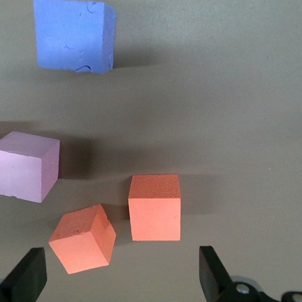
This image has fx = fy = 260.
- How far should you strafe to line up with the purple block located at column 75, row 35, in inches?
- Left: 1.8 in
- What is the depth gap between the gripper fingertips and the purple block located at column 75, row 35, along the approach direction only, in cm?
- 8.6 cm
